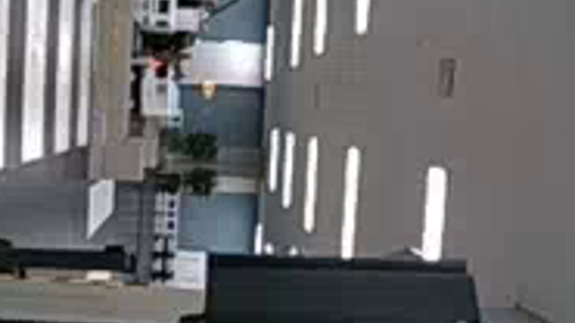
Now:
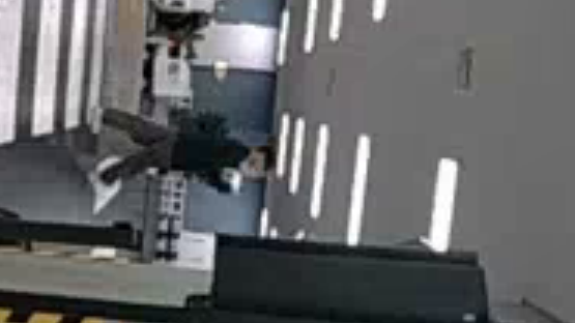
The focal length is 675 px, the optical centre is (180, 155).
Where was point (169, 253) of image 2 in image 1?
[165, 273]
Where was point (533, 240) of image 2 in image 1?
[523, 246]
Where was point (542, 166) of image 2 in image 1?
[528, 171]
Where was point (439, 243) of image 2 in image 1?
[432, 253]
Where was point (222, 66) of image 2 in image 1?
[209, 84]
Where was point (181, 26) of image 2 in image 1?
[167, 46]
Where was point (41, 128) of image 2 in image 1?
[31, 154]
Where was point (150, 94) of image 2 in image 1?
[139, 115]
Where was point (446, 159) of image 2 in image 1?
[434, 168]
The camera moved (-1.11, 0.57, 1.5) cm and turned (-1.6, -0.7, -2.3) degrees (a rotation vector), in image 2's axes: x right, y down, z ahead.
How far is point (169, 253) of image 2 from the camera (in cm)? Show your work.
Same point in image 1: (165, 273)
Lens distortion: small
Corrected for the turn = (165, 273) rotated by (1.6, 0.7, 2.3) degrees = (169, 253)
Parallax in x = 169 - 169 = 0 px, too small to triangulate
Estimated depth ≈ 1351.9 cm
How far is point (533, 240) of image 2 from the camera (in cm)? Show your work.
Same point in image 1: (523, 246)
Lens distortion: small
Corrected for the turn = (523, 246) rotated by (1.6, 0.7, 2.3) degrees = (529, 241)
Parallax in x = 529 - 533 = -4 px, too small to triangulate
Estimated depth ≈ 320.6 cm
